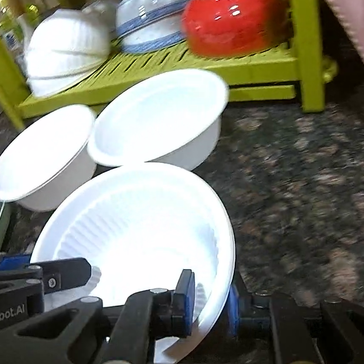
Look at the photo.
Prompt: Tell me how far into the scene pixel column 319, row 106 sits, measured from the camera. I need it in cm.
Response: 28.8 cm

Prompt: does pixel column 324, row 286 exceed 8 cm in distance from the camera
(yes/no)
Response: yes

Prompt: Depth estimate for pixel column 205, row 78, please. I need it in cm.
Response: 28.6 cm

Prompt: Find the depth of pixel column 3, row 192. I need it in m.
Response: 0.269 m

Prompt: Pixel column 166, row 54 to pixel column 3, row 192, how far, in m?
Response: 0.248 m

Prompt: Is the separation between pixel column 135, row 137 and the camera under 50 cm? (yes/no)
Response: yes

